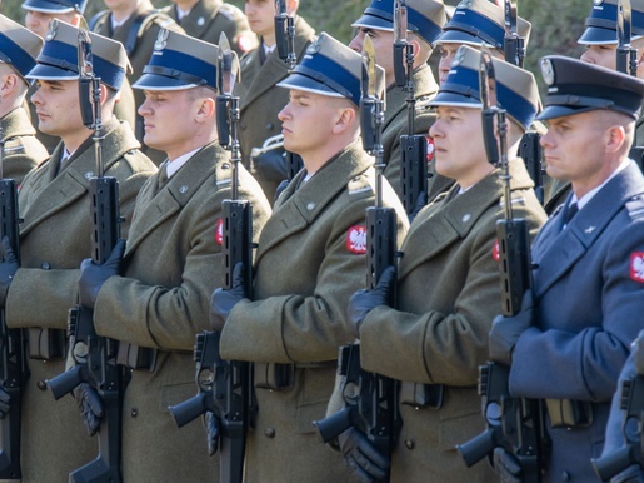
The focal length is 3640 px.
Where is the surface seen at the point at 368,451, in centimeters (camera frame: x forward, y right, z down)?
(1195, 15, 69)

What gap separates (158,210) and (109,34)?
11484 mm

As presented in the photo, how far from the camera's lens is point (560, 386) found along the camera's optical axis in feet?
34.8

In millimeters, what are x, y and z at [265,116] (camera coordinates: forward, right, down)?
(21935, -339, -749)

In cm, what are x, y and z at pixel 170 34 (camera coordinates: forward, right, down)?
(1432, -59, -81)

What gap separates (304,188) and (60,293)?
177 centimetres

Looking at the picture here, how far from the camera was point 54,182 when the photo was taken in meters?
14.8

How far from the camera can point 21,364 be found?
14.9 metres

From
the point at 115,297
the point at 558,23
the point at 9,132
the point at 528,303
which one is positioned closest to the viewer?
the point at 528,303

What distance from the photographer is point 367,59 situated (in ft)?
41.9

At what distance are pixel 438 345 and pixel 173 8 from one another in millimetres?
14764

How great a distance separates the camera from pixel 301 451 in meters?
12.9

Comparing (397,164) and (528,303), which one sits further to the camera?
(397,164)

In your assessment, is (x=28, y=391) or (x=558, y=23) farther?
(x=558, y=23)

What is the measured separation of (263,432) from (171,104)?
5.35 ft

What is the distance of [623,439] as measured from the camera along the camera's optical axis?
33.4 feet

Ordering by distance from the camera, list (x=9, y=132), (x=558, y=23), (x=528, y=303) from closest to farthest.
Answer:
(x=528, y=303) < (x=9, y=132) < (x=558, y=23)

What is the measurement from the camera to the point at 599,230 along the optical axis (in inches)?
430

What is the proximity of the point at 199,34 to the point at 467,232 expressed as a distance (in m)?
13.1

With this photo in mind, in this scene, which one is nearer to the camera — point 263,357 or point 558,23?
point 263,357

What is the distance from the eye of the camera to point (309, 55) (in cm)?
1330

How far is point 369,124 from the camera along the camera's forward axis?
12.5 metres

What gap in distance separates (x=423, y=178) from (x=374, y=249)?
110 inches
